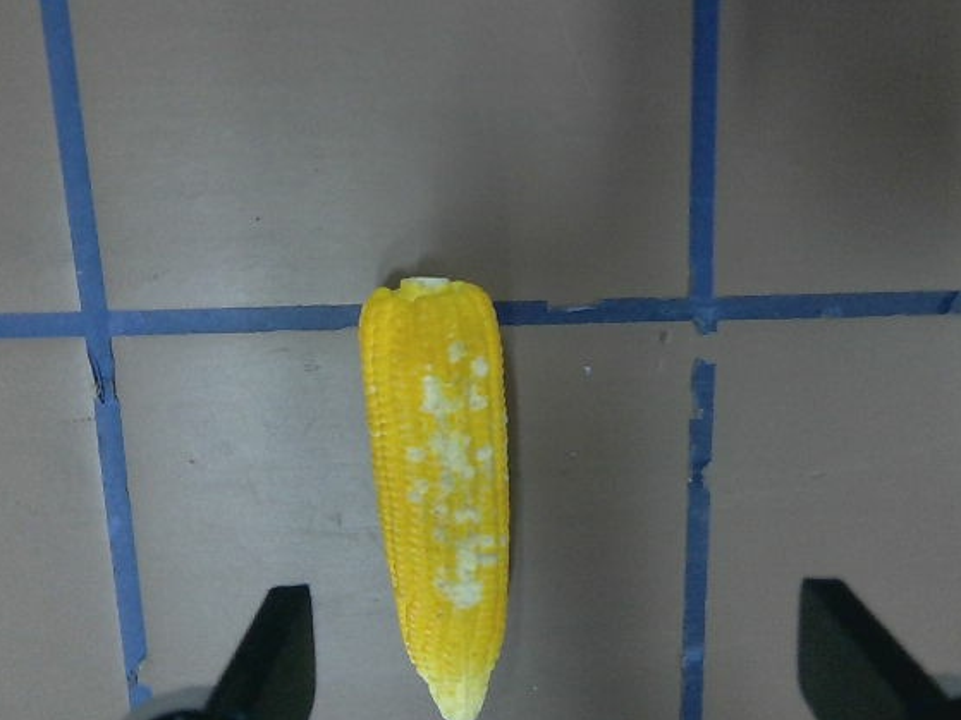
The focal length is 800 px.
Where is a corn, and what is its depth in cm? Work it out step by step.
Location: (432, 347)
Opposite edges: (378, 507), (508, 495)
Span in the image = √((508 − 378)² + (507 − 495)²) = 131 px
Actual span ≈ 4.8 cm
Distance = focal length × actual span / span in the image = 800 × 4.8 / 131 = 29.3 cm
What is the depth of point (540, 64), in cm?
29.7
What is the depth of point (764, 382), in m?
0.33
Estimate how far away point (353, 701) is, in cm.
34.7
